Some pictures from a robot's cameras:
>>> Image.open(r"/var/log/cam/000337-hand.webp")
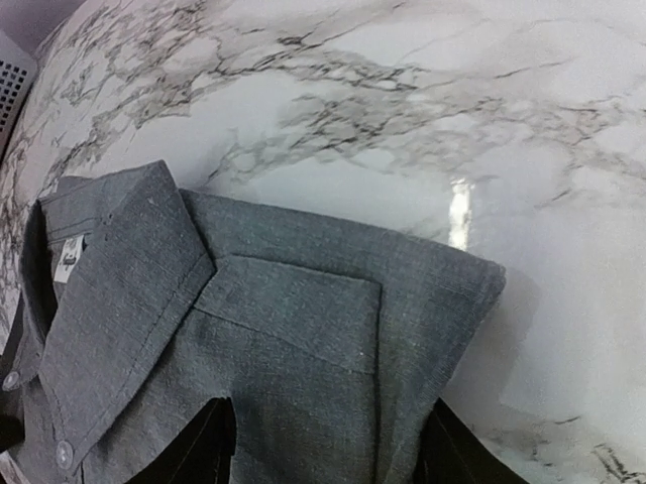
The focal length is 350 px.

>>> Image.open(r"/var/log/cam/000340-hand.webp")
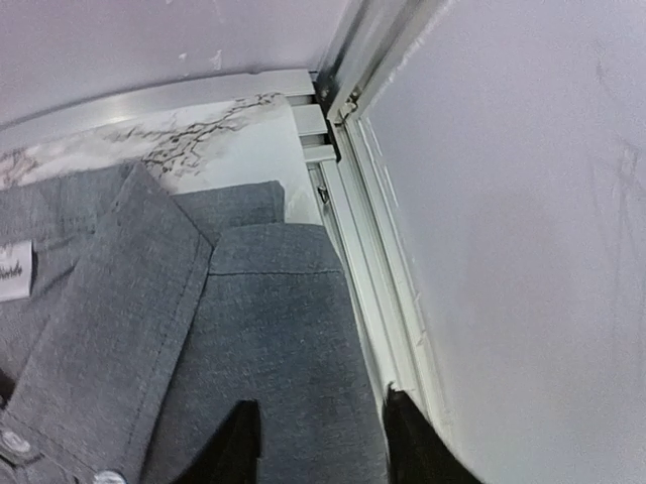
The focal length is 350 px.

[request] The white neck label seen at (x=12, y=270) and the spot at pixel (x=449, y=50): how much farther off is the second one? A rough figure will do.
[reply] The spot at pixel (x=449, y=50) is 5 centimeters farther back.
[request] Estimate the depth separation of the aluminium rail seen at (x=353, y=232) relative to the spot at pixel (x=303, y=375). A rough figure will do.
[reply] 6 centimeters behind.
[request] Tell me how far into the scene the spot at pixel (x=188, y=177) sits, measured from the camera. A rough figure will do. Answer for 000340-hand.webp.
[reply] It's roughly 16 centimeters from the lens.
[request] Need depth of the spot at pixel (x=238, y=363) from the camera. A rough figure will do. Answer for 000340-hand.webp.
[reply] Somewhere near 12 centimeters.
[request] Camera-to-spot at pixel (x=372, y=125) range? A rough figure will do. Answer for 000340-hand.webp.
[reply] The camera is 21 centimeters from the spot at pixel (x=372, y=125).
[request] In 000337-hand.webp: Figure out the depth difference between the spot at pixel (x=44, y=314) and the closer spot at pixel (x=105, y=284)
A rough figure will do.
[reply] Approximately 3 centimeters.
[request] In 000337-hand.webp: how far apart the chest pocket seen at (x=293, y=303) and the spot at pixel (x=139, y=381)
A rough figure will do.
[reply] Close to 7 centimeters.
